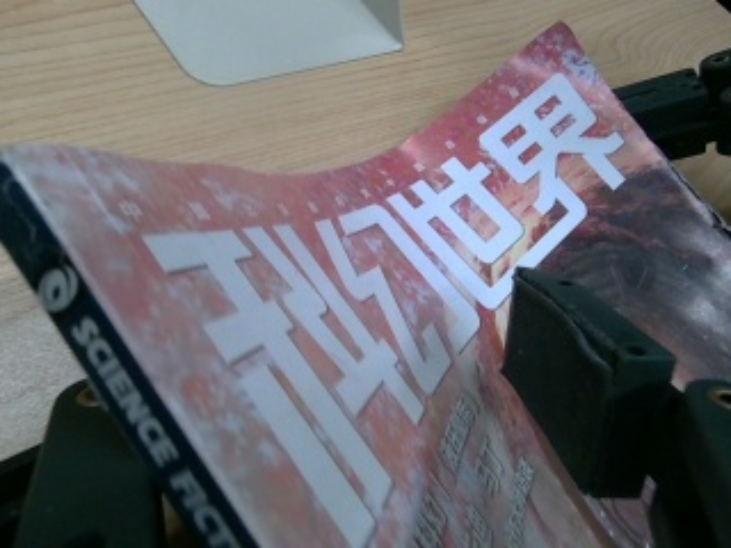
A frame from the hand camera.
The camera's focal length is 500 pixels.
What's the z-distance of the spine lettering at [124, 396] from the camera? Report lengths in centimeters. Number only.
4.4
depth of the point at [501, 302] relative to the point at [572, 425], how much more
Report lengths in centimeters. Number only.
5.6
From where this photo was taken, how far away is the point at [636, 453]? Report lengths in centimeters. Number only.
7.2
